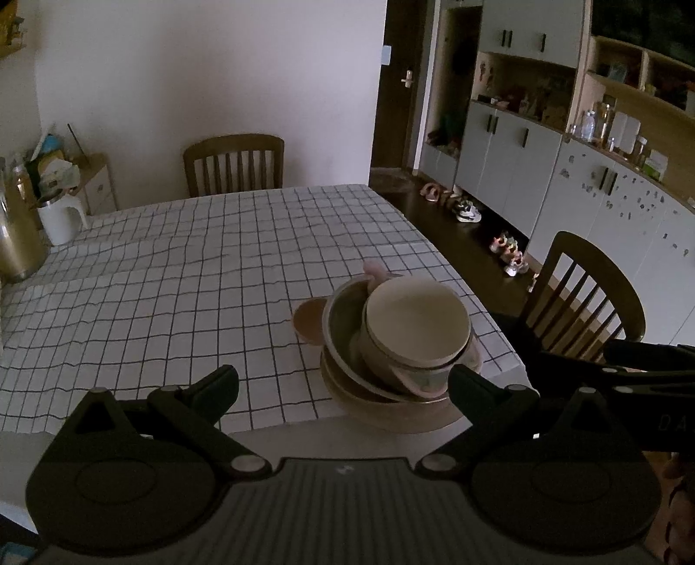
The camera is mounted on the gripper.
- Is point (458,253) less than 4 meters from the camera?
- Yes
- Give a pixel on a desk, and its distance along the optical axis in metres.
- (173,269), 0.55 meters
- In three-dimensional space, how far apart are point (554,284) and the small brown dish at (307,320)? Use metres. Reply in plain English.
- It's about 2.06 meters.
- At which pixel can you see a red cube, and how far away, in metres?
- This photo doesn't show any red cube.
